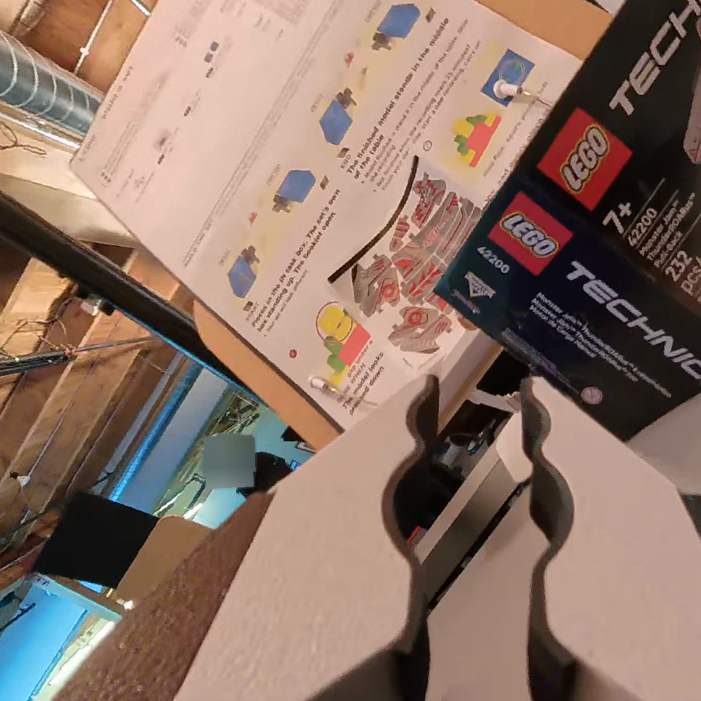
Which is the more distant of pixel <624, 268> and pixel <288, 491>? Pixel <624, 268>
Say the depth of pixel <325, 46>. About 47.4 centimetres
From the camera's point of view, which is nearer: pixel <449, 229> or pixel <293, 79>? Pixel <449, 229>
distance from pixel <210, 224> to pixel <449, 229>? About 20.6 centimetres
